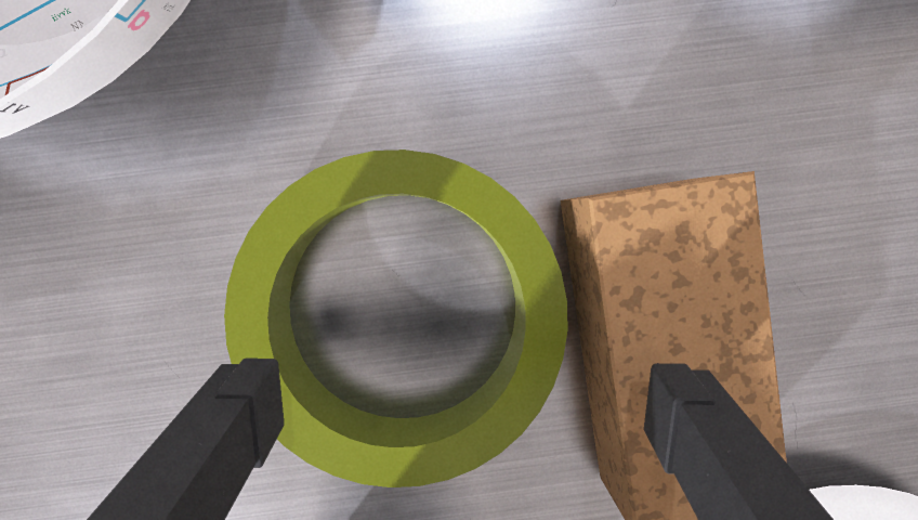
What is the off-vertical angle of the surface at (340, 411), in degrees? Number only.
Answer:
0
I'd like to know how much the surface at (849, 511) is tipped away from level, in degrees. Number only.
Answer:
25
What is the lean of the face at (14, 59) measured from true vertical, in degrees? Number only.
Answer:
52
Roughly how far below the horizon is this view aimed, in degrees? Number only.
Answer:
85
